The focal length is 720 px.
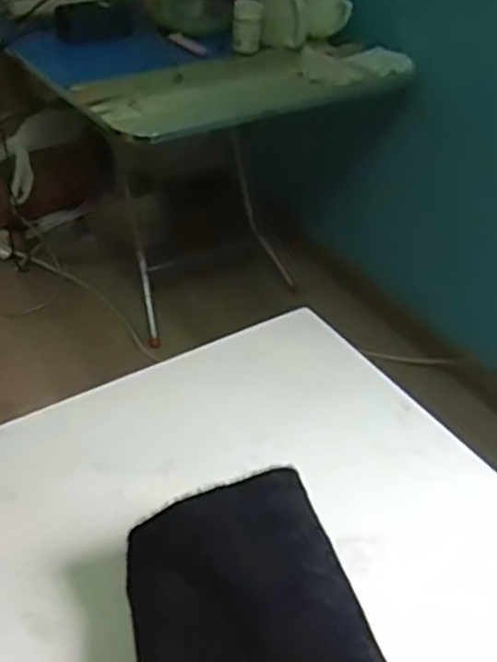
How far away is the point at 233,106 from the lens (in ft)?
3.62

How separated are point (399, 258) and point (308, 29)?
1.682 feet

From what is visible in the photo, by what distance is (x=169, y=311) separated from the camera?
1527 mm

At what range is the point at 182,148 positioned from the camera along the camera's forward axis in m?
1.49

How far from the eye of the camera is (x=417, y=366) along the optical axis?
5.079ft

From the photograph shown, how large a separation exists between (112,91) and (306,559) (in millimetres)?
805

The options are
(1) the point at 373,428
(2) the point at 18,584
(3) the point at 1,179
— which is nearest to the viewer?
(2) the point at 18,584

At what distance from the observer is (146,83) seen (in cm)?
109.8

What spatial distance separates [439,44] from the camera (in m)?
1.36

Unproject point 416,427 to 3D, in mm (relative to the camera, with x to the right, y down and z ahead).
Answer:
(164, 94, 718)

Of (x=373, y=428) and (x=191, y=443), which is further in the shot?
(x=373, y=428)

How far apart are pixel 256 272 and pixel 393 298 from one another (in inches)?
11.82

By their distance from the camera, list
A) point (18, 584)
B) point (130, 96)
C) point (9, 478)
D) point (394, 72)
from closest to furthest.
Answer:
point (18, 584)
point (9, 478)
point (130, 96)
point (394, 72)

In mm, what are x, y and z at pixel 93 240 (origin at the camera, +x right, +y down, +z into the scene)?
(-330, -193, 1529)

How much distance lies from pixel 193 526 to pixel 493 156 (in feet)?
3.89

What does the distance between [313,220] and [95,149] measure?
0.47m

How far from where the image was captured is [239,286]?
155.2 cm

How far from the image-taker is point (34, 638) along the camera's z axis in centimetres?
50.2

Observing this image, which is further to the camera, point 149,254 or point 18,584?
point 149,254

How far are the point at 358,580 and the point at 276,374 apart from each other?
0.22 meters

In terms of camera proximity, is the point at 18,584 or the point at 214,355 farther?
the point at 214,355

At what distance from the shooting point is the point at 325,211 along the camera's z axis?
4.971 feet

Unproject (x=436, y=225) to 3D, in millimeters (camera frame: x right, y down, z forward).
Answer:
(390, -219, 1529)
